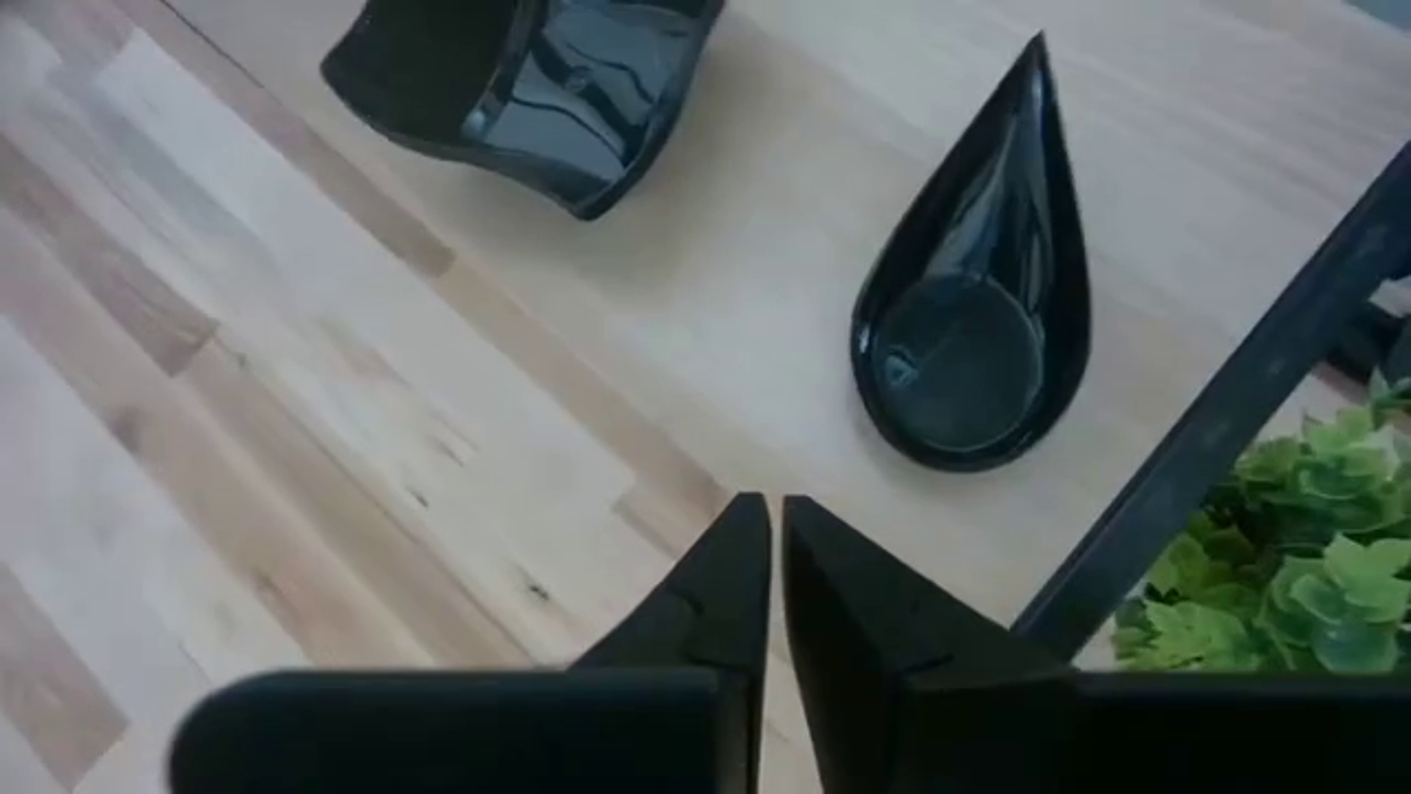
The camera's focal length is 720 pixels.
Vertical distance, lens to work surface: 33 centimetres.
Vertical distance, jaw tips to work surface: 22 centimetres.
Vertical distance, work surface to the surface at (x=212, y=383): 0 centimetres.
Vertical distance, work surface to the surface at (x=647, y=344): 15 centimetres.
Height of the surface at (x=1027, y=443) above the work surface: 16 centimetres.
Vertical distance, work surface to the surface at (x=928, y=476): 15 centimetres.
